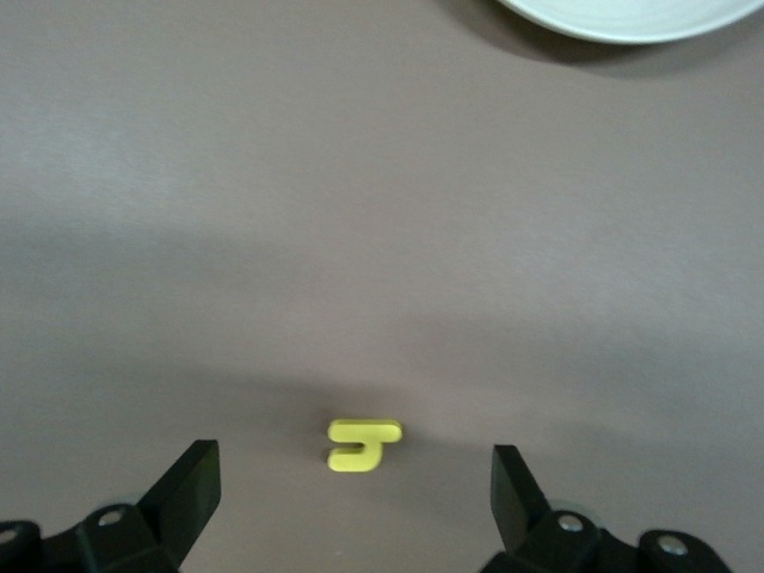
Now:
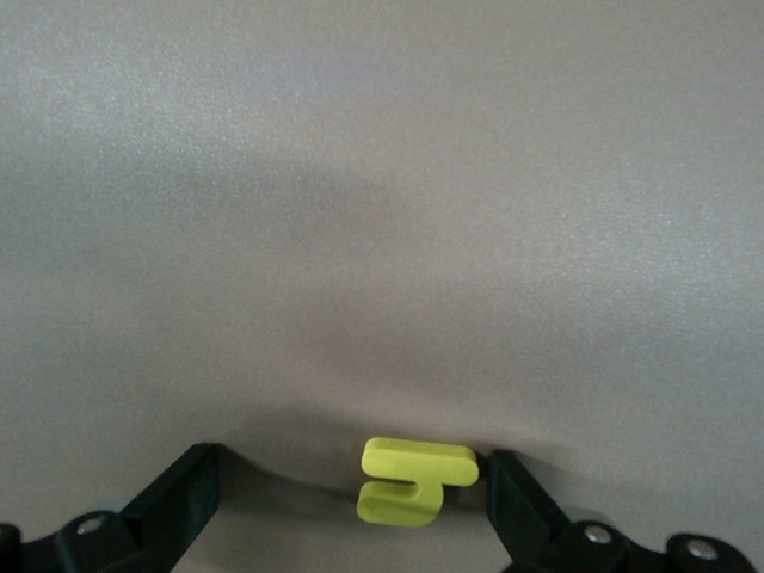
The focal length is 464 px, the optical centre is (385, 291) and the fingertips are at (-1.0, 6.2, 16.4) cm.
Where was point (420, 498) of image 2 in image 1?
[368, 452]
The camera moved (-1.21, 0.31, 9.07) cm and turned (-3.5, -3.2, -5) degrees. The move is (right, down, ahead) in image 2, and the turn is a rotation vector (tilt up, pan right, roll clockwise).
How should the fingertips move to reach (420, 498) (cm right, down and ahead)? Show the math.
Match in image 1: (368, 452)
Lens distortion: small
With the camera's turn undone = (368, 452) rotated by (3.5, 3.2, 5) degrees = (382, 420)
Shift in y = 420 − 498 = -78 px
Pixels from centre = 420 − 291 = 129 px
Depth = (focal length × move down − pixels from centre × move ahead) / shift = (464 × 0.31 − 129 × 9.07) / (-78) = (143.84 − 1170.03) / (-78) = -1026.19 / (-78) = 13.2 cm
Right of the camera = (x − centre x) × depth / focal length = (420 − 385) × 13.2 / 464 = 1.0 cm
Down from the camera = (y − centre y) × depth / focal length = (498 − 291) × 13.2 / 464 = 5.9 cm
Offset = (right, down, depth) − fingertips = (1.0, 5.9, 13.2) − (-1.0, 6.2, 16.4) = (2.0, -0.3, -3.2) cm
Between the fingers? maybe
